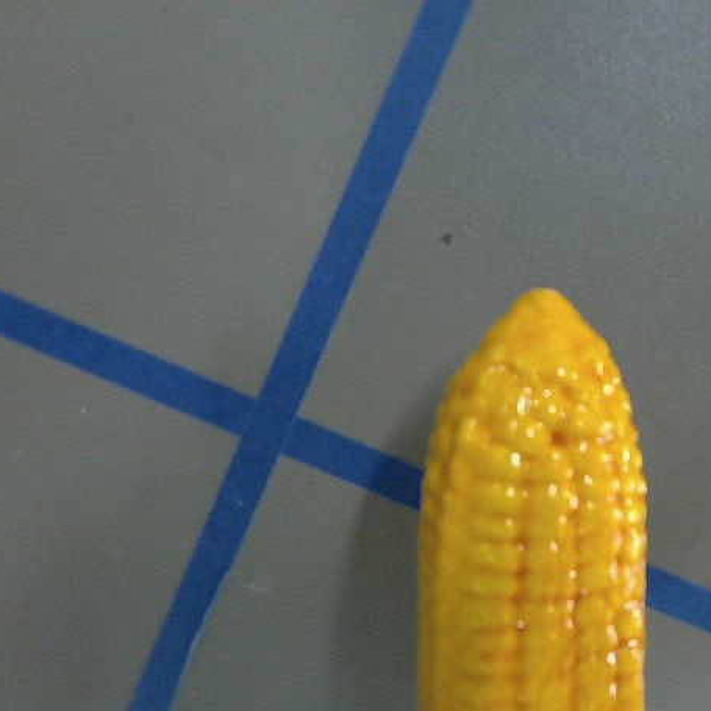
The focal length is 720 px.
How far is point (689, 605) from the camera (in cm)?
17.5
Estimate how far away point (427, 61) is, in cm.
16.2
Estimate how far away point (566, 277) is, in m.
0.168
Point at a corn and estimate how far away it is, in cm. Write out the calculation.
Location: (533, 519)
Edges: (422, 519), (644, 519)
Span in the image = 644 − 422 = 222 px
Real span ≈ 4.0 cm
Distance from the camera = focal length × real span / span in the image = 720 × 4.0 / 222 = 13.0 cm
